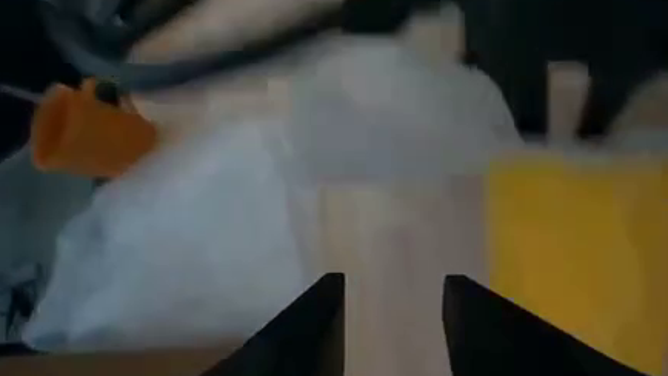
Tell me the distance from the viewpoint to point x=524, y=108.
Estimated at 0.225 m.
Range to point x=80, y=225?
Around 0.562 m.
In three-dimensional space, how far apart are point x=280, y=71 and point x=11, y=198?
That's roughly 3.010 m.
What is the depth value of point x=11, y=198?
2.869 m.
